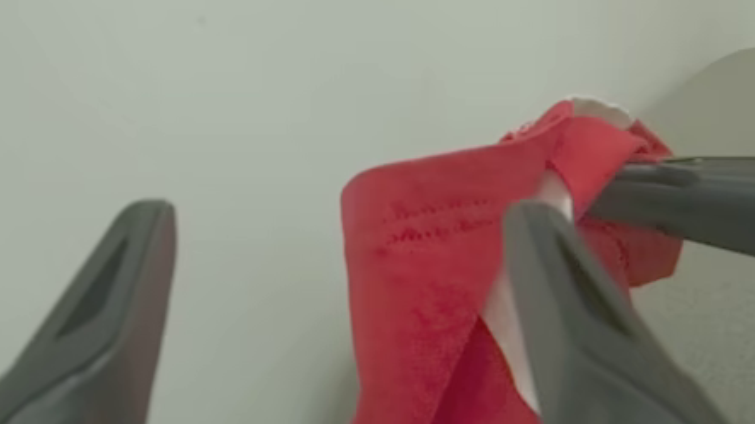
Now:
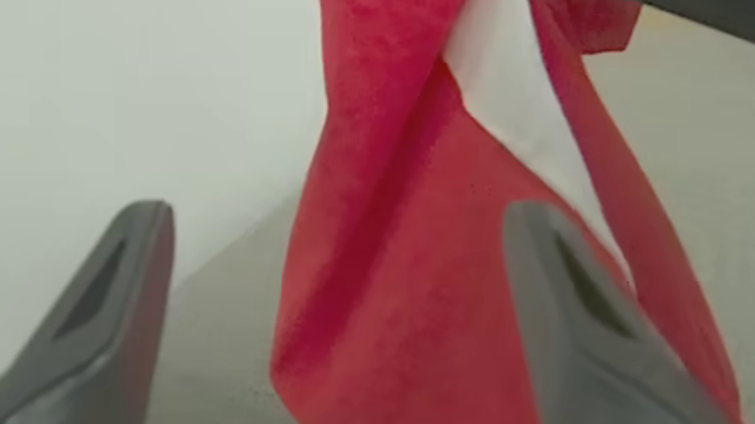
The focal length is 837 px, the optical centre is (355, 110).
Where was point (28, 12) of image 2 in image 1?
[306, 42]
